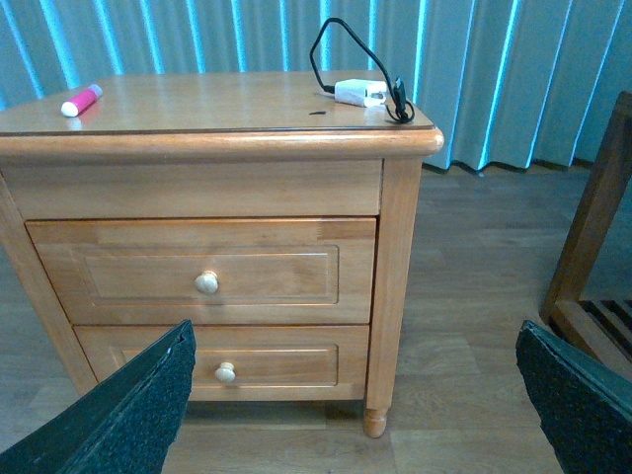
The pulled-out drawer seen at 222,271 length? In centimeters, please. 36.9cm
If I drew a straight line from the pink marker seen at 89,96 to the top drawer seen at 334,188, how long would it be? In centimeters, please. 32.7cm
Give me the longest visible dimension of the top drawer seen at 334,188. In centimeters, please. 37.0cm
